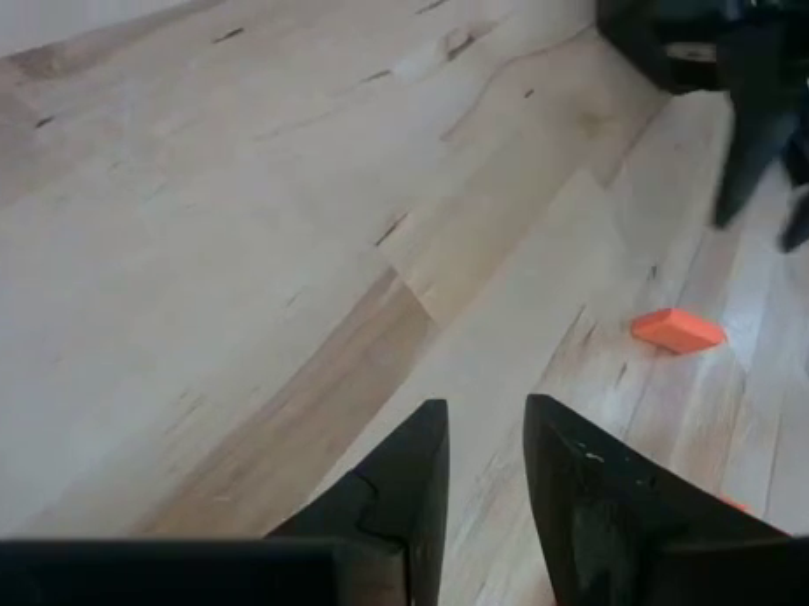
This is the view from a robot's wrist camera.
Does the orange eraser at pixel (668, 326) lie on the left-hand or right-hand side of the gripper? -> right
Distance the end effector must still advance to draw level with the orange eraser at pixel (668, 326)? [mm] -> approx. 167 millimeters
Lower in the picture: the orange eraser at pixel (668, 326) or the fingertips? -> the fingertips
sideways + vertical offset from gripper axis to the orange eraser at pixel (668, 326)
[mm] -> right: 102 millimeters / down: 43 millimeters
